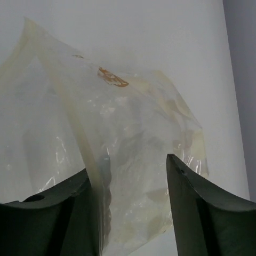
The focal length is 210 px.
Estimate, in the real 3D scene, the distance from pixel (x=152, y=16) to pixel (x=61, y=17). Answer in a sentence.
Pixel (x=61, y=17) lies at a distance from pixel (x=152, y=16) of about 16.0 cm.
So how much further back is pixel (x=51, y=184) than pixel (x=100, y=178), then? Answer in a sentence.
Compared with pixel (x=100, y=178), pixel (x=51, y=184) is farther from the lens by 14.1 cm.
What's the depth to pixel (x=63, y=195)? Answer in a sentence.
From the viewpoint of this photo, pixel (x=63, y=195) is 7.8 cm away.
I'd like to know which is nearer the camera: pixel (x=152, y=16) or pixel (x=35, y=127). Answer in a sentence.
Of pixel (x=152, y=16) and pixel (x=35, y=127), the camera is closer to pixel (x=35, y=127).
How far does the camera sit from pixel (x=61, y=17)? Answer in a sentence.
Pixel (x=61, y=17) appears at a camera distance of 27.7 cm.
